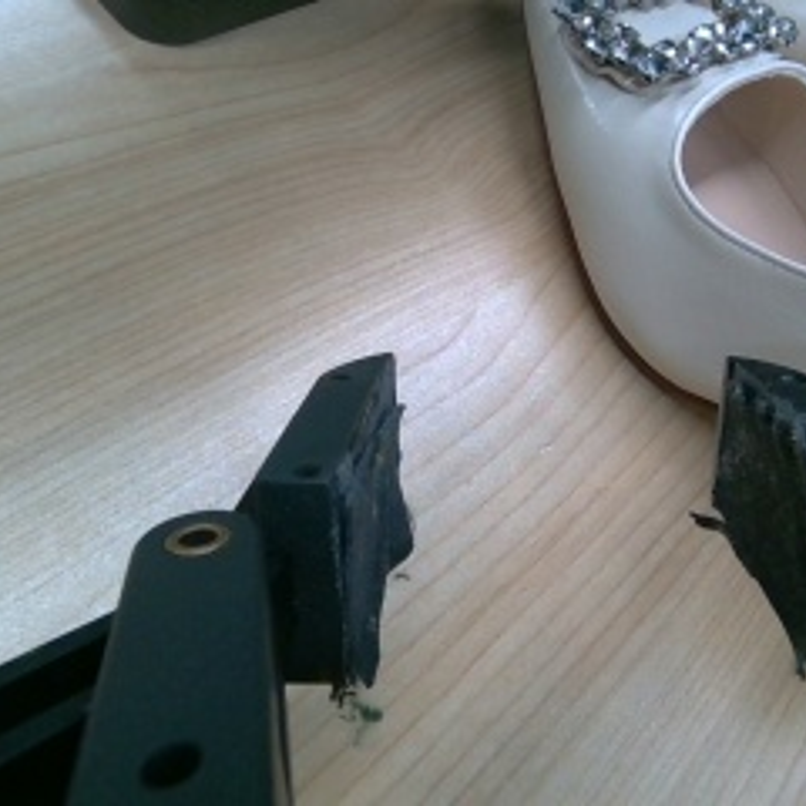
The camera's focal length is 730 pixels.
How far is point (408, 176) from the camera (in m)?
0.18
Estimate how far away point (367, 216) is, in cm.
17.4
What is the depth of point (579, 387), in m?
0.17
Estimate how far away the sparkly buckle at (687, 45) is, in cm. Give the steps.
Real span ~ 5.4 cm
Edges: (569, 45), (787, 45)
Apparent span = 787 - 569 = 218 px
Distance = focal length * real span / apparent span = 730 * 5.4 / 218 = 18.1 cm
